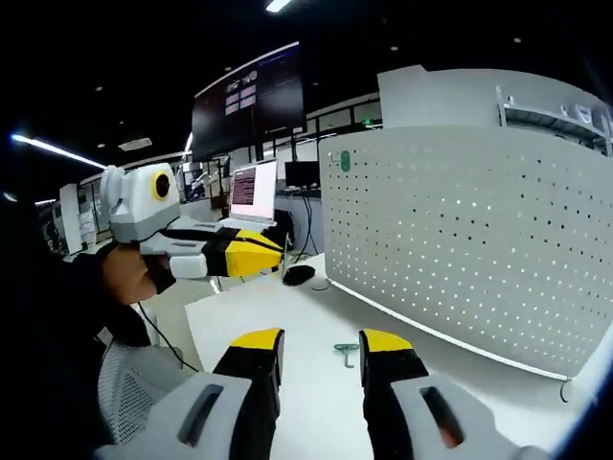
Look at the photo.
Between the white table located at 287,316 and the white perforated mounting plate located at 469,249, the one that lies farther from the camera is the white table.
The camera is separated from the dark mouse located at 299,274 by 0.584 m.
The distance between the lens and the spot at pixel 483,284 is 0.232 m.
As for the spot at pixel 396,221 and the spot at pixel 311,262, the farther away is the spot at pixel 311,262.
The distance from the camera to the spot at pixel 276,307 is 0.457 m.
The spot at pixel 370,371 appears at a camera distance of 0.067 m.
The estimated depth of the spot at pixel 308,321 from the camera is 0.406 m.
